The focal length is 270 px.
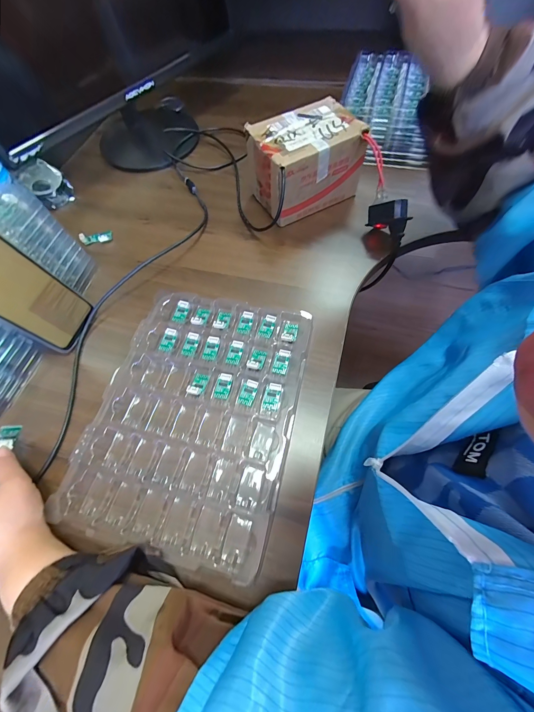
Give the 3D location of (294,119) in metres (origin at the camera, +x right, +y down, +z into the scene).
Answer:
(0.039, -0.332, 0.390)

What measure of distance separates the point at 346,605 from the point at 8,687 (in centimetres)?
21.3

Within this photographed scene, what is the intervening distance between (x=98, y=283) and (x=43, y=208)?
103 mm

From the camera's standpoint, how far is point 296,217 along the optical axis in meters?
0.434

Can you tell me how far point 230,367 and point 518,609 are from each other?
282 millimetres

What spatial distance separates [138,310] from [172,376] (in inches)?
4.61

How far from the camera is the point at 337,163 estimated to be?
0.392m

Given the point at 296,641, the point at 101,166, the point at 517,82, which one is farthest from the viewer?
the point at 101,166

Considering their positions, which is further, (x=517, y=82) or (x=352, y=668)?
(x=517, y=82)

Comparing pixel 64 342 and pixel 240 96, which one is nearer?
pixel 64 342

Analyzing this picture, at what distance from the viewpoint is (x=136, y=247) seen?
17.41 inches

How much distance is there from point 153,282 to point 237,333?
0.158 meters

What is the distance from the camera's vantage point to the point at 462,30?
218 mm

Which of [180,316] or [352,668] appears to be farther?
[180,316]

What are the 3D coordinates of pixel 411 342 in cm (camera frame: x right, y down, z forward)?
(62.9, -5.9, 117.1)

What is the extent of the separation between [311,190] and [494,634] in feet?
1.518

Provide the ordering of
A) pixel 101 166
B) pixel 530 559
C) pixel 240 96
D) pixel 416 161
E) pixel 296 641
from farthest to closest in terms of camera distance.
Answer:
pixel 240 96 > pixel 101 166 > pixel 416 161 > pixel 296 641 > pixel 530 559

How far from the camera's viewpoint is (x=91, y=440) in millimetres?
284

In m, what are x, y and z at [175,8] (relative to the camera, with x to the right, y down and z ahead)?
(-0.292, -1.120, 0.909)

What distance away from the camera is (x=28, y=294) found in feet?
1.014

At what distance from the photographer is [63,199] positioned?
1.613 feet

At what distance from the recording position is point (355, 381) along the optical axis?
3.691 feet

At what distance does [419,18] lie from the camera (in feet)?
0.695
